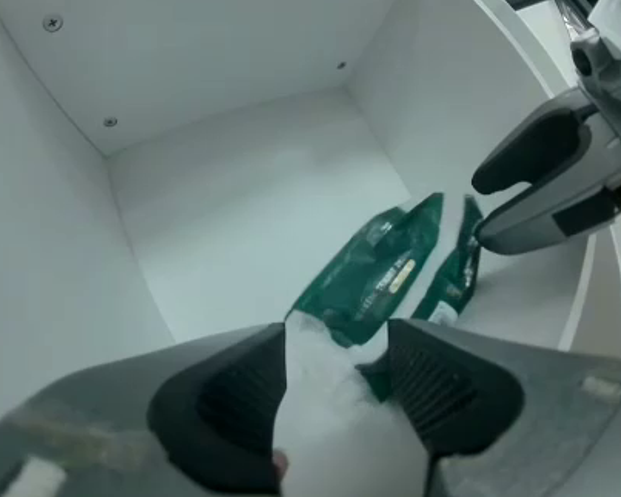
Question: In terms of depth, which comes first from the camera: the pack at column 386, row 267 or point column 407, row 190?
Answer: pack at column 386, row 267

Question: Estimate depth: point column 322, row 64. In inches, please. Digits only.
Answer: 10.0

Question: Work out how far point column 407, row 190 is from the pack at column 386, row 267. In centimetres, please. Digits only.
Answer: 22.5

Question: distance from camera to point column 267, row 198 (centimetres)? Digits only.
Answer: 27.8

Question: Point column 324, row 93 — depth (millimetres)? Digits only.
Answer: 314

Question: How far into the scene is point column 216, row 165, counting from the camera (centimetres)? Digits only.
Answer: 26.3

